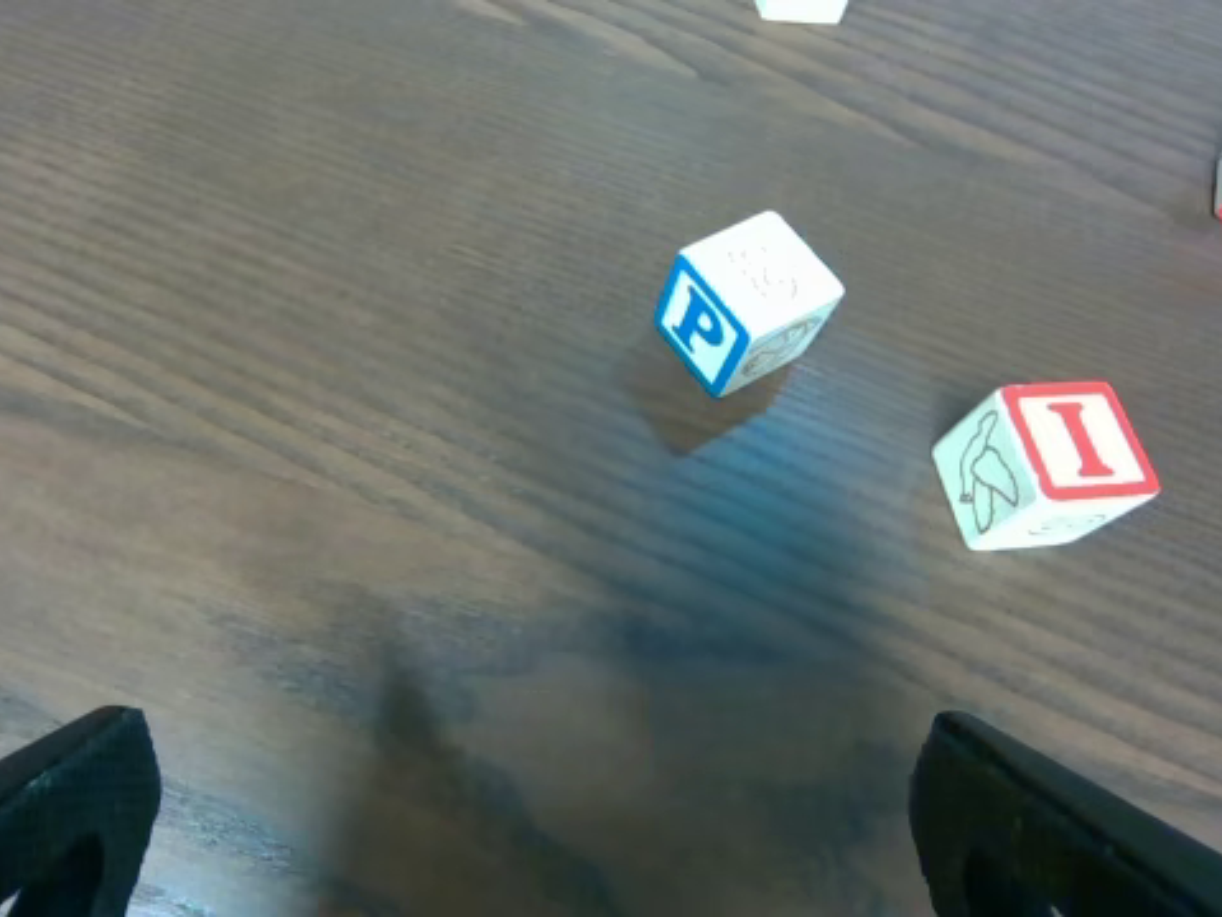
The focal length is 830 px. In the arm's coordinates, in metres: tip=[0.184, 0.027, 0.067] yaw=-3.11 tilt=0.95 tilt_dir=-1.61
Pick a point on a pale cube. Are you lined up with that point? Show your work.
Pale cube: pixel (1045, 469)
Going straight down, the gripper lands at: (481, 813)
Error right in the picture ≈ 0.119 m
Error up in the picture ≈ 0.068 m
Picture right, in the arm's axes = (cos(yaw), sin(yaw)) = (cos(-3.11), sin(-3.11)) = (-1.000, -0.032)
Picture up, in the arm's axes = (-sin(yaw), cos(yaw)) = (0.032, -1.000)
Move = error right × picture right + error up × picture up = 0.119 × (-1.000, -0.032) + 0.068 × (0.032, -1.000) = (-0.117, -0.072) m
New position = tip + move = (0.184, 0.027) + (-0.117, -0.072) = (0.067, -0.045) m
Length of the move = √((-0.117)² + (-0.072)²) = 0.137 m
Lined up (within 0.02 m)? 0.137 ≥ 0.02, so no
